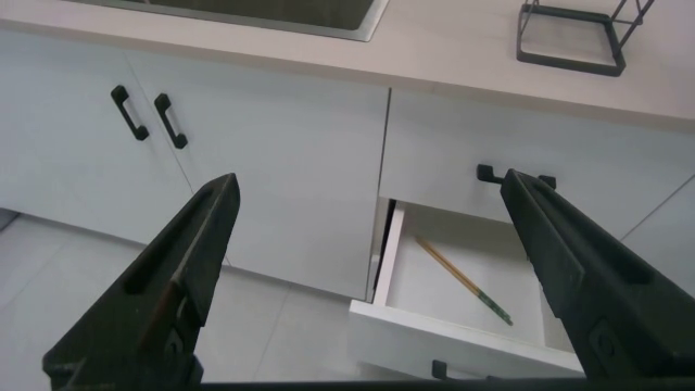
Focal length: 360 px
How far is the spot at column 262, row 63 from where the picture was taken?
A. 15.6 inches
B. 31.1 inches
A
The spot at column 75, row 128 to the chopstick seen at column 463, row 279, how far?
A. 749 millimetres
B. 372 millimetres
A
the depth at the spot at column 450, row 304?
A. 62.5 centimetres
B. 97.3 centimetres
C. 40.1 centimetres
A
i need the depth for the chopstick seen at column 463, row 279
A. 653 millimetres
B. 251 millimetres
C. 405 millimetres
A
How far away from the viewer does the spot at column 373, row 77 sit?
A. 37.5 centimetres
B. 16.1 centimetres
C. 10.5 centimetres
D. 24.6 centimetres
A
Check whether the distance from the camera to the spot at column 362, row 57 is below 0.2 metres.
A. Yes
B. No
B
